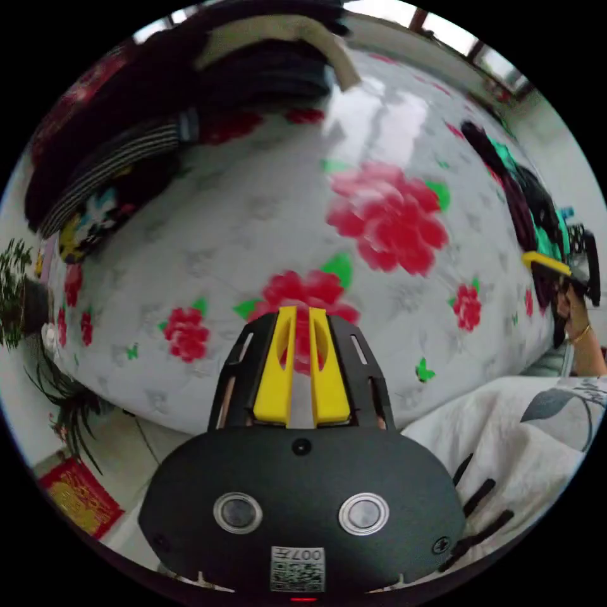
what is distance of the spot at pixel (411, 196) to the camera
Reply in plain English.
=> That's 23.1cm.
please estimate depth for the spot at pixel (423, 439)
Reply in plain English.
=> Its depth is about 21.1cm.
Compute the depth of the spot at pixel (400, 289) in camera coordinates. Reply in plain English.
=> Approximately 22.9cm.
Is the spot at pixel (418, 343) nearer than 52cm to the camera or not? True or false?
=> True
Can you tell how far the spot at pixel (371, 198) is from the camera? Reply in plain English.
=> Its depth is about 23.0cm.
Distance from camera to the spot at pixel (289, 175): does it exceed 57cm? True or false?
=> False
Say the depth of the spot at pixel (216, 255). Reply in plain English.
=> I'd say 22.8cm.
